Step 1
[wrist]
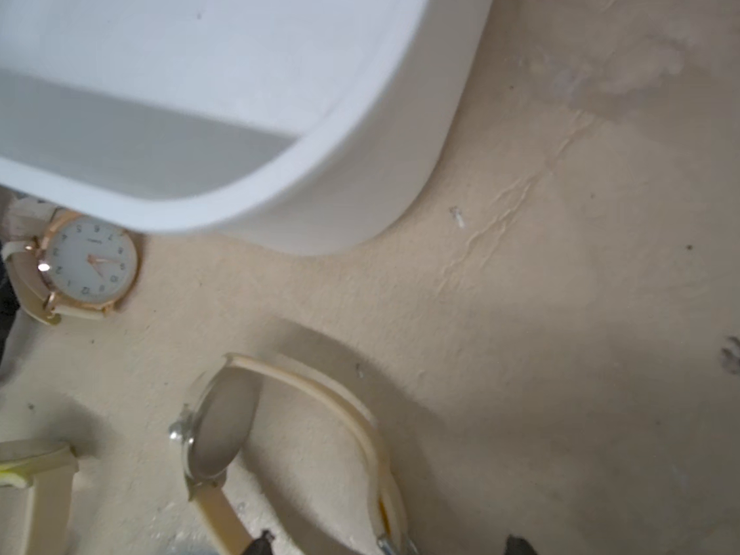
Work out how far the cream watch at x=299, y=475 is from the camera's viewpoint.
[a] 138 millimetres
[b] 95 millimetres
[a] 138 millimetres
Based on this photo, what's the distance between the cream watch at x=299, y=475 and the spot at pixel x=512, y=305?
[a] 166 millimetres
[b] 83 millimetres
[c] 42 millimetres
[b] 83 millimetres
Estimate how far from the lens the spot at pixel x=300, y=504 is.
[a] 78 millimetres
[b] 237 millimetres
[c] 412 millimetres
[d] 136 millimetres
[d] 136 millimetres
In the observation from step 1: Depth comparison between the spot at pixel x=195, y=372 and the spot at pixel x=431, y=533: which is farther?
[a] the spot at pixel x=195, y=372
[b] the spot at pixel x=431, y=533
[a] the spot at pixel x=195, y=372
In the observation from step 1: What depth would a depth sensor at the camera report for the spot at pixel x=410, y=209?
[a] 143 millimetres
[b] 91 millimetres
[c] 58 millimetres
[a] 143 millimetres
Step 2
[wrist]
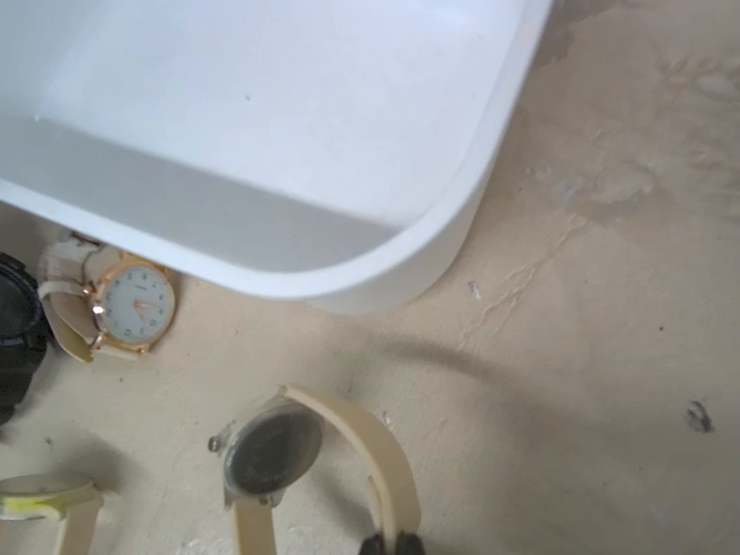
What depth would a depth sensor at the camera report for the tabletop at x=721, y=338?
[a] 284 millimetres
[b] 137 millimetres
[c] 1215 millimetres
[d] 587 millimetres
[b] 137 millimetres
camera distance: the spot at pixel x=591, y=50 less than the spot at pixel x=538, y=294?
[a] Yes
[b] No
[b] No
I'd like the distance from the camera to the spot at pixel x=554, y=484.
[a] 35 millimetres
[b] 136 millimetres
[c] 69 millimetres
[b] 136 millimetres
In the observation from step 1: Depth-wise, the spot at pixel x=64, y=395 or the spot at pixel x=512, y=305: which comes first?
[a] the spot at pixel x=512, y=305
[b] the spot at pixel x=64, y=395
[a] the spot at pixel x=512, y=305
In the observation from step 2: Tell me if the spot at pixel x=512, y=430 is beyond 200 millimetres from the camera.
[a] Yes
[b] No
[b] No
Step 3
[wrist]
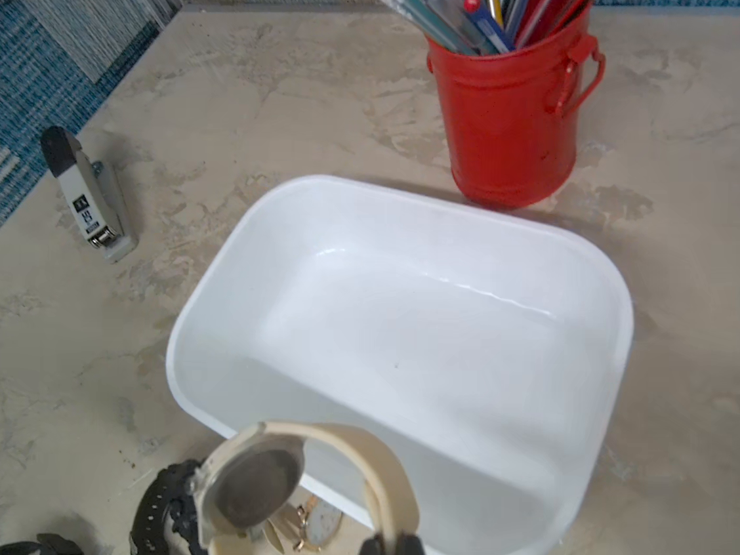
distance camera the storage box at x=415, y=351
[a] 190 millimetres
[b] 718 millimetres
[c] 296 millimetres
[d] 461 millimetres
[c] 296 millimetres
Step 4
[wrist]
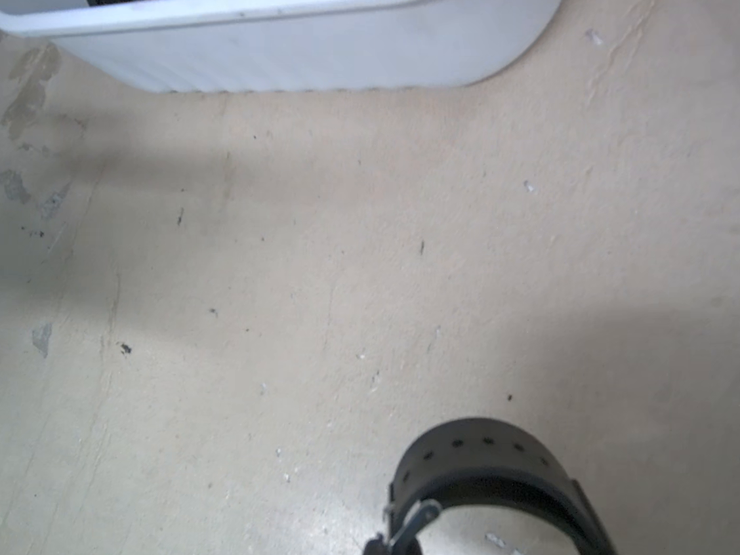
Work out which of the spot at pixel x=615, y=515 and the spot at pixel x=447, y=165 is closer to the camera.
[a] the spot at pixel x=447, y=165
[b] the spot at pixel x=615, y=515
[b] the spot at pixel x=615, y=515
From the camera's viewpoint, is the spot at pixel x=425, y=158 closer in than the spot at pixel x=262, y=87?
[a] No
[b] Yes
[b] Yes
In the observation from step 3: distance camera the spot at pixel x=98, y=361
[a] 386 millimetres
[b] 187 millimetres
[a] 386 millimetres
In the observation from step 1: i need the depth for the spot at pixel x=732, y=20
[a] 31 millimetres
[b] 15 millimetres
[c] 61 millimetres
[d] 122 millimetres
[d] 122 millimetres
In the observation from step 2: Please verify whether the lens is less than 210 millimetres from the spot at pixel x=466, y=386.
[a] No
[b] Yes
[b] Yes
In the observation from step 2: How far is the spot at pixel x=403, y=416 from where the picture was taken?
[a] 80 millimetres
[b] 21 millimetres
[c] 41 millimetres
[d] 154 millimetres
[d] 154 millimetres
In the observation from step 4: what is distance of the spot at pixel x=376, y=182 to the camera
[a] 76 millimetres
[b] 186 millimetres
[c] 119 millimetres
[b] 186 millimetres
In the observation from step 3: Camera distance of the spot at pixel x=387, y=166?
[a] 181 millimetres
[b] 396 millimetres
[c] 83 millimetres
[b] 396 millimetres
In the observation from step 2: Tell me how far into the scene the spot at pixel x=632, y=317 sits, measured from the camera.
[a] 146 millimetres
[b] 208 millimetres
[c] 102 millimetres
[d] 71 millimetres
[a] 146 millimetres
